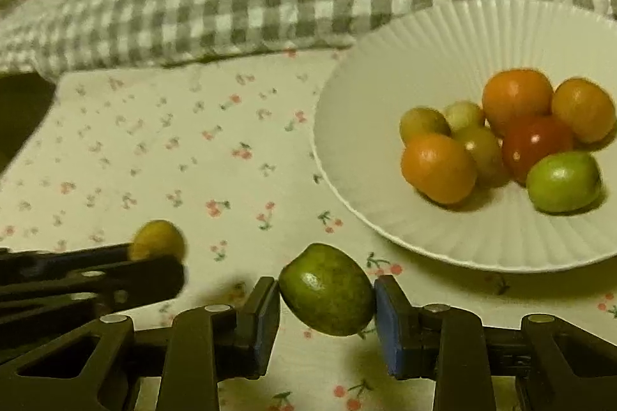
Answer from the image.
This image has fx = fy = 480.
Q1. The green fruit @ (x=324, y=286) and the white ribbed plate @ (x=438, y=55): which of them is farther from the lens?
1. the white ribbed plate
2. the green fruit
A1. 1

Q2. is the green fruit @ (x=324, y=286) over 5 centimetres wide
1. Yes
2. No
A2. 2

